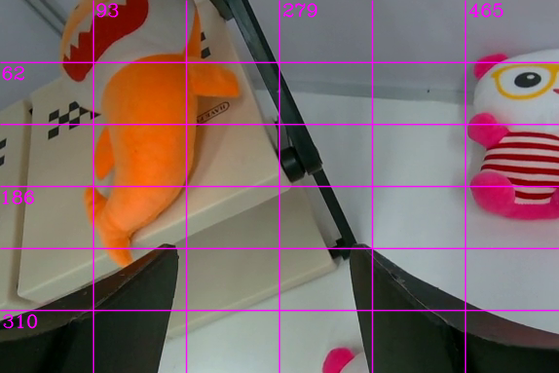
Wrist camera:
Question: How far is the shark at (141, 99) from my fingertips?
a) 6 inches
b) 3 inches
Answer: a) 6 inches

